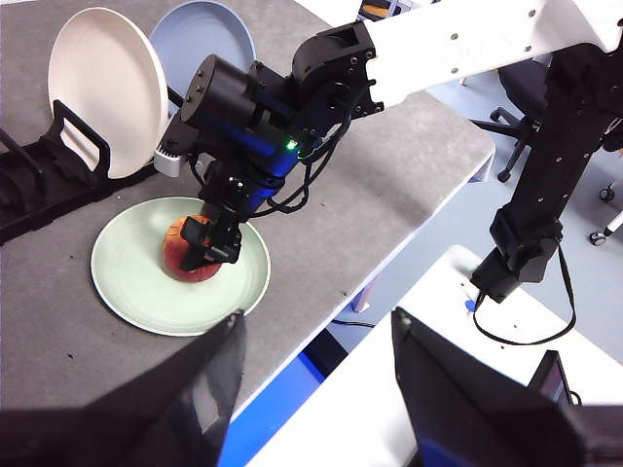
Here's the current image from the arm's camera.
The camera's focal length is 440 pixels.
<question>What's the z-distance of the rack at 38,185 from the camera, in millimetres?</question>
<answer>524 millimetres</answer>
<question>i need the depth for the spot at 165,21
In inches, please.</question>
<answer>24.7 inches</answer>
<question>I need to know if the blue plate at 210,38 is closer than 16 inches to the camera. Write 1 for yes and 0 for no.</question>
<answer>0</answer>
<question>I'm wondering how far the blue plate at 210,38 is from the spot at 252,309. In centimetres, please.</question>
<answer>39.1 centimetres</answer>
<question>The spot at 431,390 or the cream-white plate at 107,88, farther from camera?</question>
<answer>The cream-white plate at 107,88</answer>
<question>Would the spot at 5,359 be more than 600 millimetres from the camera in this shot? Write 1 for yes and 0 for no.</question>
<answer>0</answer>
